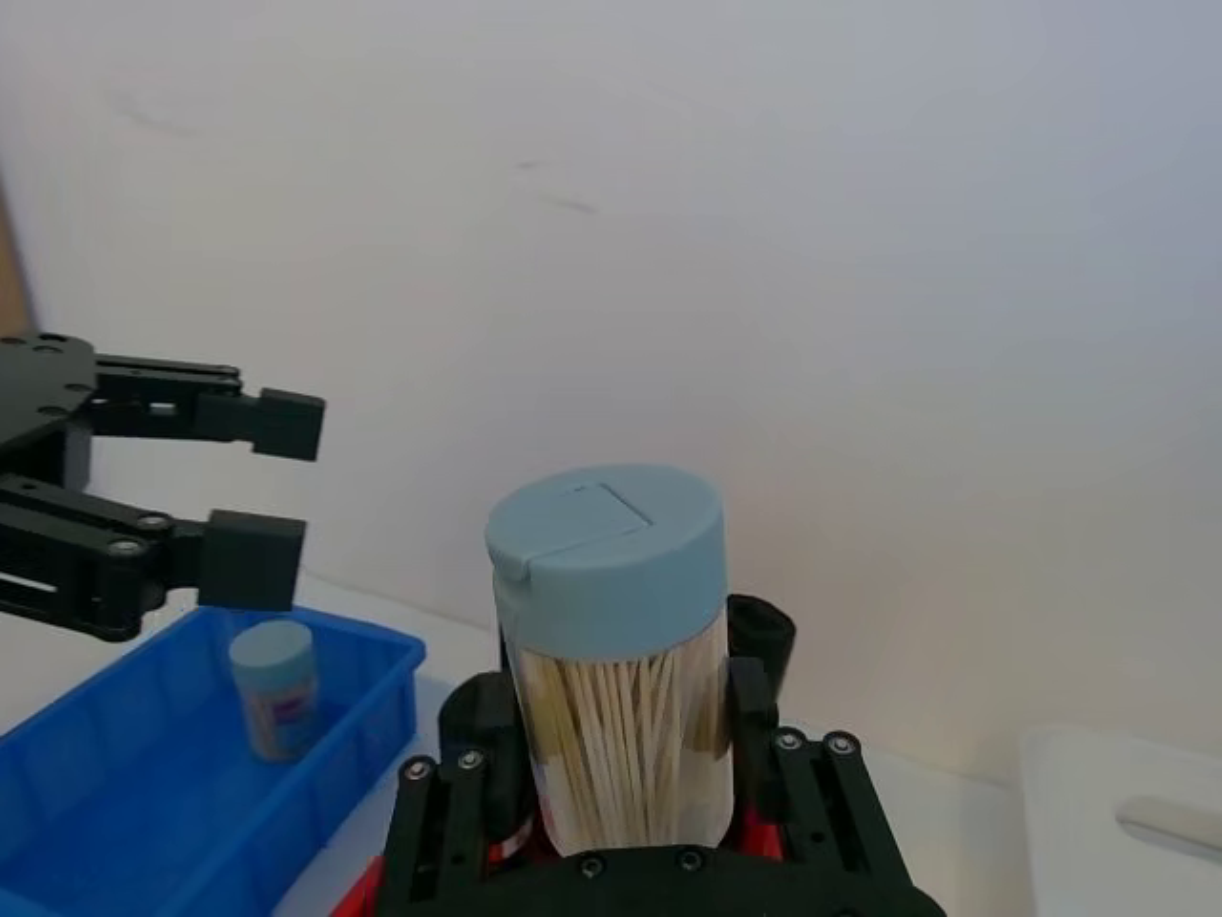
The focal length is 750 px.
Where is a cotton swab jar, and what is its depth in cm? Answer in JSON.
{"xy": [608, 554], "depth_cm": 12.7}
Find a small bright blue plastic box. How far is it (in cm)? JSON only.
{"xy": [142, 807], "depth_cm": 45.7}
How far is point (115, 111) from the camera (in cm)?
59.7
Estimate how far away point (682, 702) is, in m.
0.137
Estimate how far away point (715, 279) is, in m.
0.460
